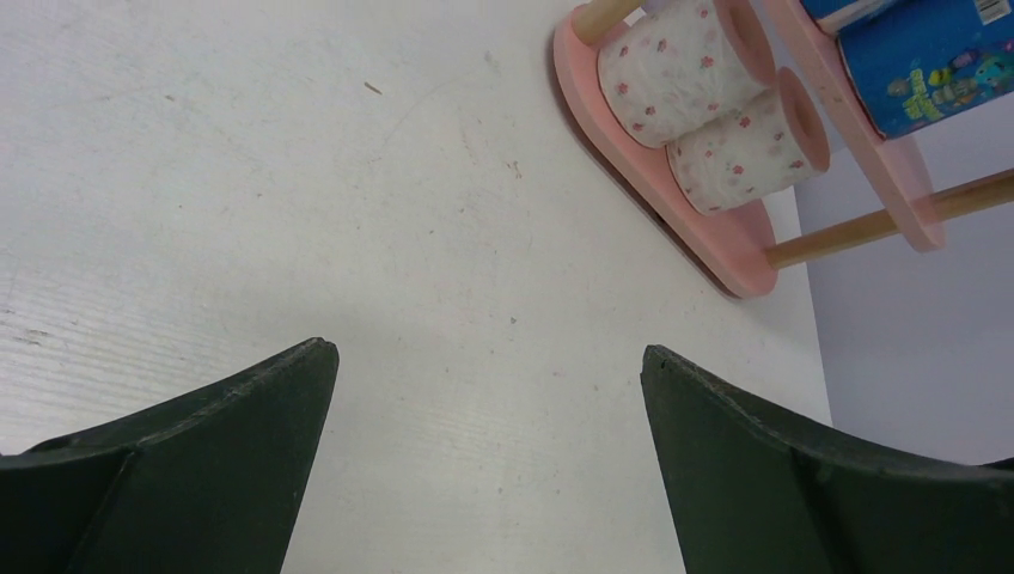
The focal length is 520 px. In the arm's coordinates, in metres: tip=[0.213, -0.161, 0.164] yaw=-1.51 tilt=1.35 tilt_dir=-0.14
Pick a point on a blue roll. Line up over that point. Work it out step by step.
Blue roll: pixel (927, 59)
Where the gripper would land: (293, 414)
Gap right in the picture ≈ 0.317 m
Gap up in the picture ≈ 0.255 m
Picture right, in the arm's axes = (cos(yaw), sin(yaw)) = (cos(-1.51), sin(-1.51)) = (0.061, -0.998)
Picture up, in the arm's axes = (-sin(yaw), cos(yaw)) = (0.998, 0.061)
Move = gap right × picture right + gap up × picture up = 0.317 × (0.061, -0.998) + 0.255 × (0.998, 0.061) = (0.274, -0.301) m
Goal = tip + move = (0.213, -0.161) + (0.274, -0.301) = (0.487, -0.462) m
Distance to move = √(0.274² + (-0.301)²) = 0.407 m
Lined up before moving (within 0.02 m)? 0.407 ≥ 0.02, so no
